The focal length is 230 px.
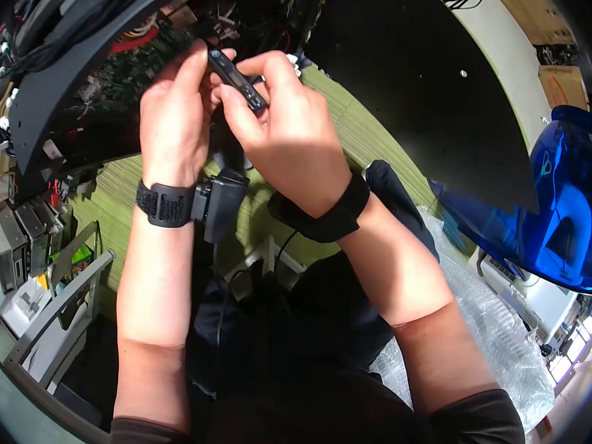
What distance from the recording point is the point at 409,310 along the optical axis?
0.703 feet

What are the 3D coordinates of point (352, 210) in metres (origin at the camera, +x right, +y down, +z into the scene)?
(0.042, -0.009, 0.166)

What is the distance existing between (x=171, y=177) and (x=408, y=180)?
0.79 meters

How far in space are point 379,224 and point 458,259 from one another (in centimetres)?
55.5

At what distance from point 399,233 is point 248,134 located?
155 mm

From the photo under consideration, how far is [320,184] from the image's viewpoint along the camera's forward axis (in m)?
0.16

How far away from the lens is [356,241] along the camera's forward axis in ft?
0.59

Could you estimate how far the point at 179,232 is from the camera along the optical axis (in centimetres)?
17.9

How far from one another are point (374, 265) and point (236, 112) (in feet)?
0.56

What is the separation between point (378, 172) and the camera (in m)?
0.43

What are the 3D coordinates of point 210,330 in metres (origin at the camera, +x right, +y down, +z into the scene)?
(-0.133, 0.172, 0.311)

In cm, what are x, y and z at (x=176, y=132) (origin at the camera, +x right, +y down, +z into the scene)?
(-8.3, -6.3, 13.5)

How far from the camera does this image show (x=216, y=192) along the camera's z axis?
0.584 ft

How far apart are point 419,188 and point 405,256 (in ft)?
2.32

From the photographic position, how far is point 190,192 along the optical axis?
169 mm

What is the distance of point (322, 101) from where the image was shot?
141 millimetres

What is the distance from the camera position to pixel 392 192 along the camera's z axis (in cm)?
37.1

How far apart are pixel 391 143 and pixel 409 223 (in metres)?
0.51
